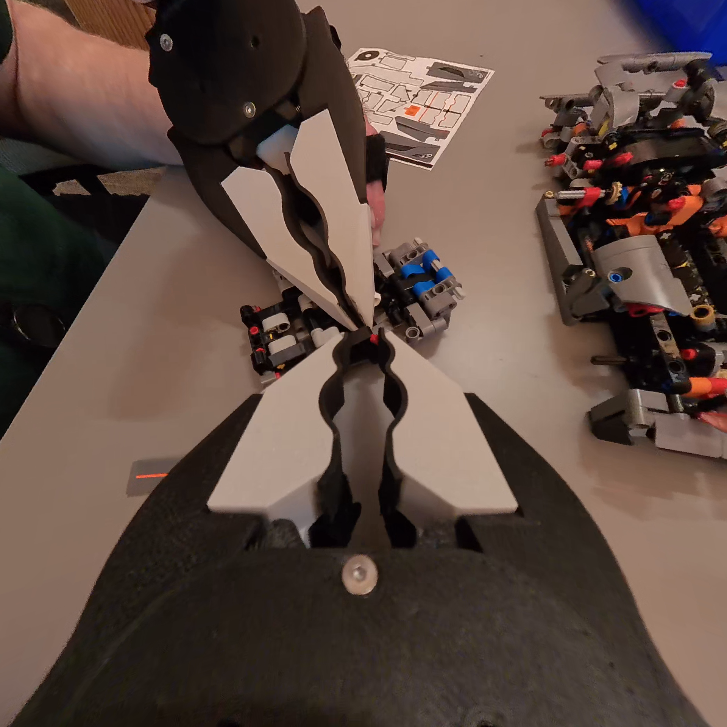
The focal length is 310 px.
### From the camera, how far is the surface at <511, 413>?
approx. 16.5 cm

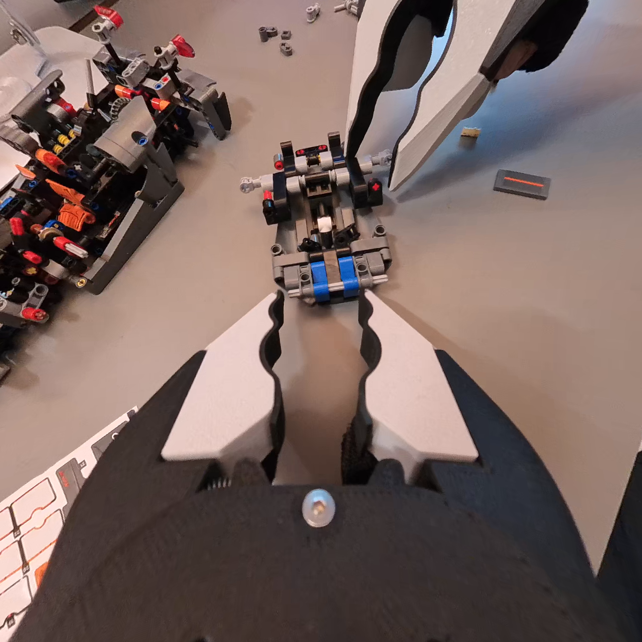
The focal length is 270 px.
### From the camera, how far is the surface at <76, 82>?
approx. 26.2 cm

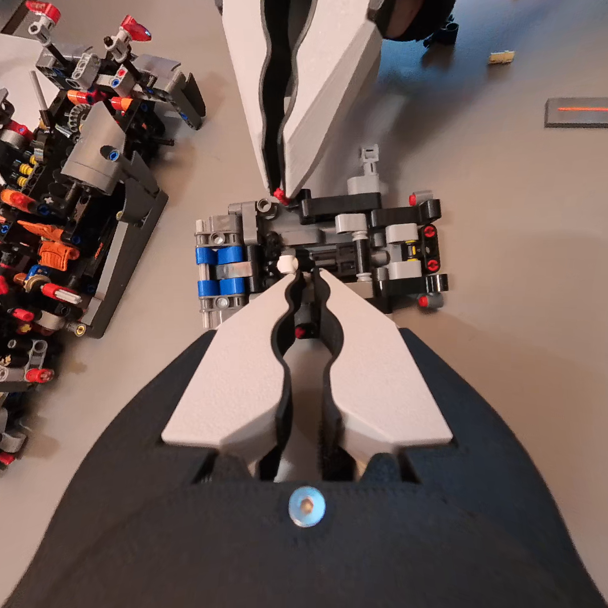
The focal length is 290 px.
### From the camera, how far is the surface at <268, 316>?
approx. 10.1 cm

